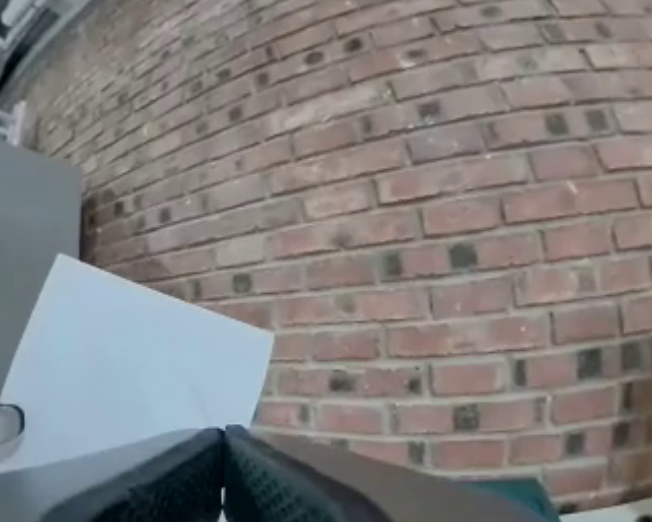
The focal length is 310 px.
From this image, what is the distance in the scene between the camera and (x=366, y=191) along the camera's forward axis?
52.7 cm

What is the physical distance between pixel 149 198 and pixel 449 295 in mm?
662

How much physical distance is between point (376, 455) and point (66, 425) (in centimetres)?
46.8

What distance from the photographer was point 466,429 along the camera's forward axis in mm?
449

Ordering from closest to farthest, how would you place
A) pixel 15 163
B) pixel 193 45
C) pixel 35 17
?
1. pixel 15 163
2. pixel 193 45
3. pixel 35 17

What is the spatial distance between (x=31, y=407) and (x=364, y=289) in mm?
462

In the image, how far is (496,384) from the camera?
17.67 inches

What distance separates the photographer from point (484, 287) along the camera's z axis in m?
0.472

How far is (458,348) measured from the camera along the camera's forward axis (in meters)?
0.469

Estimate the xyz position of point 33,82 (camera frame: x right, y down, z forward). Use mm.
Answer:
(-1428, -995, 979)

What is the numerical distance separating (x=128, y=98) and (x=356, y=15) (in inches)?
25.81

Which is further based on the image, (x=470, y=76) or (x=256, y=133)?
(x=256, y=133)

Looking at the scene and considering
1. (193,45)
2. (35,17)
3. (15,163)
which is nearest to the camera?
(15,163)

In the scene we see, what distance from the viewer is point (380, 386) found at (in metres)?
0.485

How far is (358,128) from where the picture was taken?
542 millimetres

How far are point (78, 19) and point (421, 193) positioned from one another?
1.706 metres

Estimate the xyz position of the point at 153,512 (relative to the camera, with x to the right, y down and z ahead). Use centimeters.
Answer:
(-4.0, 6.7, 5.6)

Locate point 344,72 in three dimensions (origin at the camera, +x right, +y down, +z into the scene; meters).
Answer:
(0.052, -0.363, 0.560)

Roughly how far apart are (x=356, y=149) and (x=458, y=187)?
0.179m

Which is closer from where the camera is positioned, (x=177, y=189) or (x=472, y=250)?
(x=472, y=250)

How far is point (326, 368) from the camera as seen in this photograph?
1.665 ft

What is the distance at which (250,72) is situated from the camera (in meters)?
0.610

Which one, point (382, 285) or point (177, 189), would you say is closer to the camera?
point (382, 285)
